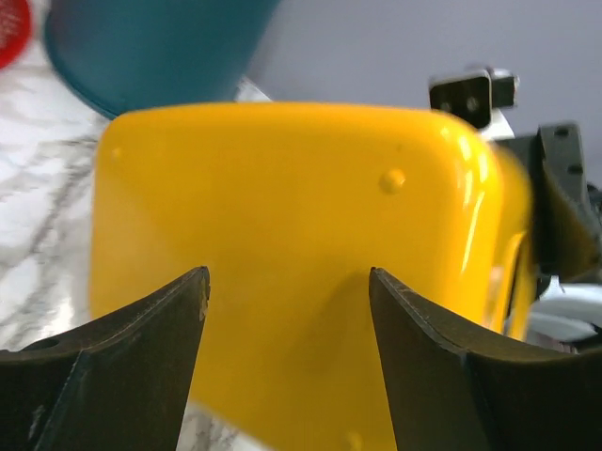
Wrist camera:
Along the camera's viewing axis, the surface at (22, 42) is 402 mm out.
The distance between the lens and the surface at (285, 415) is 168 mm.
The distance from the camera to the surface at (359, 252) is 153 mm.
Seen from the camera, the surface at (373, 204) lies at a depth of 150 mm.
